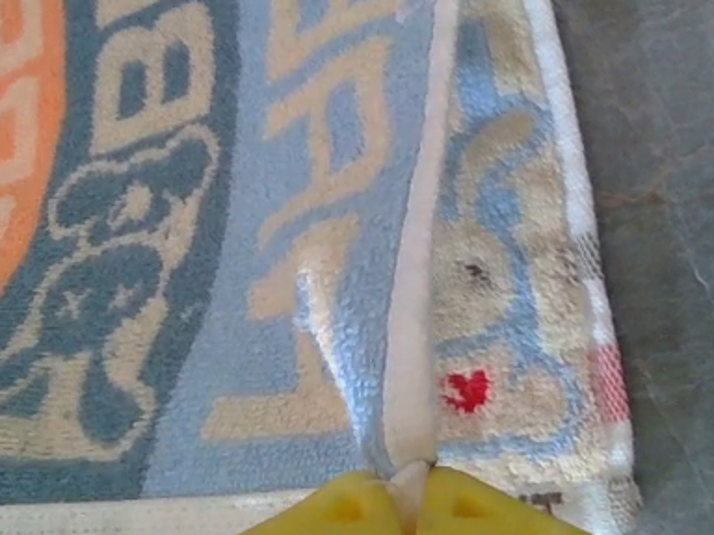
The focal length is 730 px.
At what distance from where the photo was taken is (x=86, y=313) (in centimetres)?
16.6

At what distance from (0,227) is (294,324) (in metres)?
0.104

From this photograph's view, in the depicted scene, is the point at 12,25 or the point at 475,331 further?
the point at 12,25

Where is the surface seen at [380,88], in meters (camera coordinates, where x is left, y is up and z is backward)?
(-0.005, 0.038, -0.151)

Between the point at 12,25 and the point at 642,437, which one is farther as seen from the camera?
the point at 12,25

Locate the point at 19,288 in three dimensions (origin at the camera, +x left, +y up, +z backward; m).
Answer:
(0.080, -0.005, -0.180)

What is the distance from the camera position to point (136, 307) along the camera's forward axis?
0.162 meters

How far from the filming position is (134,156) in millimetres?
186

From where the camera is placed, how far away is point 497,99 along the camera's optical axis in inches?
5.92

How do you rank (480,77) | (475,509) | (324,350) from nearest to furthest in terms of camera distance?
(475,509) → (324,350) → (480,77)

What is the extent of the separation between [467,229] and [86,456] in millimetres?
86

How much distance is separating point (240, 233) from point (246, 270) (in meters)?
0.011

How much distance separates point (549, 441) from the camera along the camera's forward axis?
154mm

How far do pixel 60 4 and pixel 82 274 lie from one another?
8.6cm

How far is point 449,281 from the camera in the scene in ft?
0.505

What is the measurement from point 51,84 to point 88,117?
0.79 inches

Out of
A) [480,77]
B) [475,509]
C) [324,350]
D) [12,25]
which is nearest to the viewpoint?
[475,509]

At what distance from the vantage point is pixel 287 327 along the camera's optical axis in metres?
0.138

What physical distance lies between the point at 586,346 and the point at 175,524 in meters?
0.087

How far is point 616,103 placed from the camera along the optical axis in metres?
0.150

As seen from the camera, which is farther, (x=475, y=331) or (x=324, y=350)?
(x=475, y=331)

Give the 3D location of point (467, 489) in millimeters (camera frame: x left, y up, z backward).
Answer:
(-13, -26, -85)

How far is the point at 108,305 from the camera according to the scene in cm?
16.6
